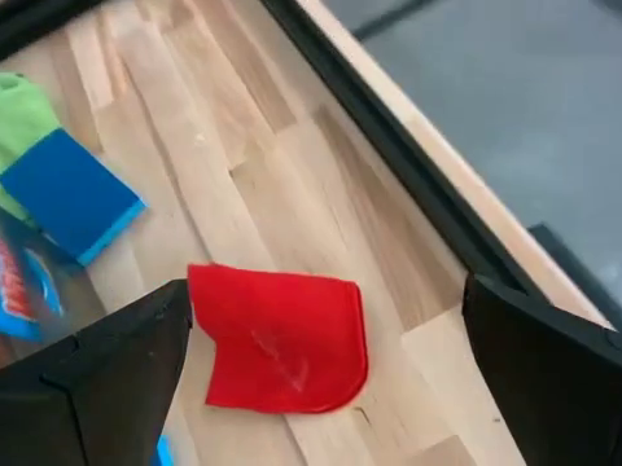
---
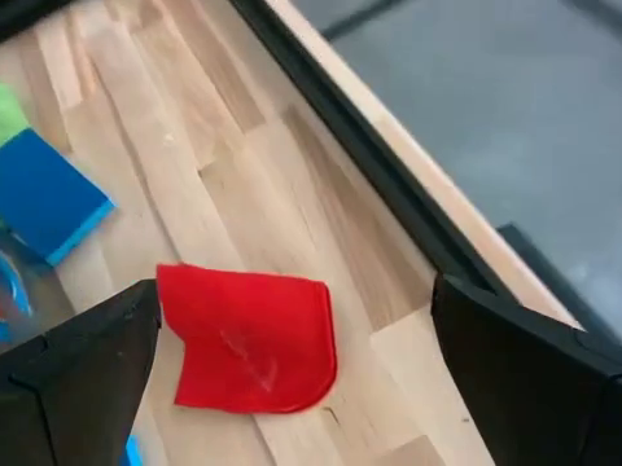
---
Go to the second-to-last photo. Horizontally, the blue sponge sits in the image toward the left.
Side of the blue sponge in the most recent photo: left.
